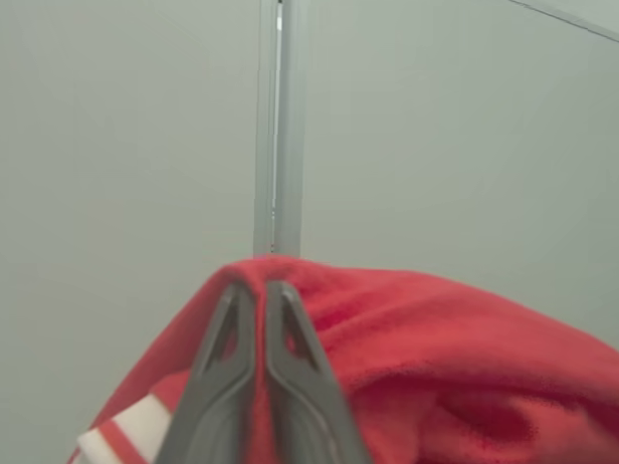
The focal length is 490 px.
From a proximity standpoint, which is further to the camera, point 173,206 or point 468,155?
point 468,155

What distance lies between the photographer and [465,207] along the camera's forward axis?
85.2 centimetres

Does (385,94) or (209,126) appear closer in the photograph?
(209,126)

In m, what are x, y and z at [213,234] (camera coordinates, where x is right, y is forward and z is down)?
(-0.122, 0.628, 0.003)

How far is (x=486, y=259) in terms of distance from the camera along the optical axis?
2.871 feet

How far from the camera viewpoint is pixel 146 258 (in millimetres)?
582

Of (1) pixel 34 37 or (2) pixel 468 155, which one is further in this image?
(2) pixel 468 155

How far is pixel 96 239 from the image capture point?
0.55 meters

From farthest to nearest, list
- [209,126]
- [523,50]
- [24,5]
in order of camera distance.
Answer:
[523,50] > [209,126] > [24,5]

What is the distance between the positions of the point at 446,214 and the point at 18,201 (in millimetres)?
626

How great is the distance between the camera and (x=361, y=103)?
74.5 centimetres

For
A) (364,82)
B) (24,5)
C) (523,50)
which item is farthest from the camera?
(523,50)

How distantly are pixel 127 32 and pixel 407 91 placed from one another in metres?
0.43

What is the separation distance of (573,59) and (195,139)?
77.1 centimetres

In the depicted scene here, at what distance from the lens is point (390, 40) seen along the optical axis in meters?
0.77

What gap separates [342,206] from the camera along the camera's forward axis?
73.6 centimetres

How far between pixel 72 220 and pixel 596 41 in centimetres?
102.4

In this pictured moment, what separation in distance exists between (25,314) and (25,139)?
7.50 inches

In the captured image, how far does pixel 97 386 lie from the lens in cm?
55.1

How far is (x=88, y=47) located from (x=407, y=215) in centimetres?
50.9

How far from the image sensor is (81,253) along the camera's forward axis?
1.777 ft

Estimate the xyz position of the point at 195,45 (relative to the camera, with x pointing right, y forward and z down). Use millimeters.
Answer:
(-142, 608, -234)

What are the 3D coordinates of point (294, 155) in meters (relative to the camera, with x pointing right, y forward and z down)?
(-0.020, 0.689, -0.107)
